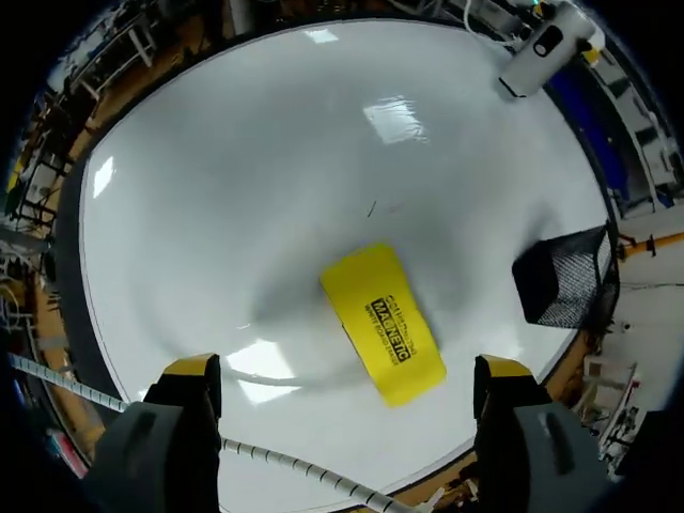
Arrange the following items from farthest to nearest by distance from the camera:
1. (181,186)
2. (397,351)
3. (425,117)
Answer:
(425,117) > (181,186) > (397,351)

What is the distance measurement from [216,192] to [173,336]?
0.418ft

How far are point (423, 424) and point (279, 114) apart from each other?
31.1cm

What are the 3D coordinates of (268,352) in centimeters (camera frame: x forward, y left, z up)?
(15.0, 5.8, -6.7)

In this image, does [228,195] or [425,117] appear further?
[425,117]

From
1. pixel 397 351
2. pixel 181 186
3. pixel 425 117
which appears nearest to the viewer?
pixel 397 351

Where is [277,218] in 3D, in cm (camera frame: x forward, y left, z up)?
(16.1, 5.2, 3.2)

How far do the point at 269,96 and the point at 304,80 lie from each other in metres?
0.041

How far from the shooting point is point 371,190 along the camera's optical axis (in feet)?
0.555

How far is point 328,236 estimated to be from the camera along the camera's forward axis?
16.3 cm

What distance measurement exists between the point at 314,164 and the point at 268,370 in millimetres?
164

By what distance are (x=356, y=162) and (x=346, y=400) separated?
0.619ft

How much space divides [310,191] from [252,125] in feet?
0.305

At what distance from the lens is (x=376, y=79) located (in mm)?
184

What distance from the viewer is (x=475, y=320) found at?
0.550ft

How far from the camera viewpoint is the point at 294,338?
0.502ft

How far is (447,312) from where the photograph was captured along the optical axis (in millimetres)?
166

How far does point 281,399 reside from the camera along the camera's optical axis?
0.481ft

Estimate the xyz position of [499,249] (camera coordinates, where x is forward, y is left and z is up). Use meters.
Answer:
(0.177, -0.143, 0.011)

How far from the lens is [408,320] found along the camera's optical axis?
136mm

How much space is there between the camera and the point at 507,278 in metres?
0.175

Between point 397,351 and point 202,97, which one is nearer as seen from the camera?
point 397,351
